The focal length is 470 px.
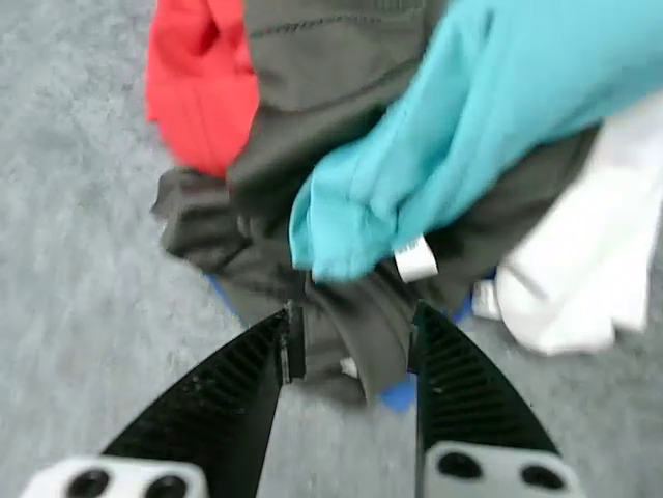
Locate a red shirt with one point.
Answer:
(196,83)

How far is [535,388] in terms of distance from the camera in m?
0.206

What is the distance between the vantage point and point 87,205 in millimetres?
221

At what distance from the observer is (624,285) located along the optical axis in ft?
0.606

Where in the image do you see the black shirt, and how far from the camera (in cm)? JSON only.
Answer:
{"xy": [310, 93], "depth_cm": 15.3}

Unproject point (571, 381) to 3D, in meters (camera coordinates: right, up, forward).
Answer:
(0.108, -0.059, 0.205)

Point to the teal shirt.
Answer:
(487, 114)

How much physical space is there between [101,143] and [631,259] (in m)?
0.230

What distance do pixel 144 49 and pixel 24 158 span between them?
7.7cm

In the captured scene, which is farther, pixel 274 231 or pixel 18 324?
pixel 18 324

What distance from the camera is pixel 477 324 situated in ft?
0.678

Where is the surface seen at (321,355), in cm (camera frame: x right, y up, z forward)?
(0.1, -4.7, 19.7)

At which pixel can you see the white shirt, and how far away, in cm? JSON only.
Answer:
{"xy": [591, 260], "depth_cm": 18.2}

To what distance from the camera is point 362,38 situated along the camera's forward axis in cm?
15.3

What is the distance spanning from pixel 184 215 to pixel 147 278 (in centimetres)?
5.1

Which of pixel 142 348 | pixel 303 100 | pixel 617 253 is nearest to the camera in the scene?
pixel 303 100

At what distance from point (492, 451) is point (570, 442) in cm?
16.2

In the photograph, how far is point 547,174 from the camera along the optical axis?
0.163 m

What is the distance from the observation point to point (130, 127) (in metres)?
0.215

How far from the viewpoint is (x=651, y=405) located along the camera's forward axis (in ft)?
0.664
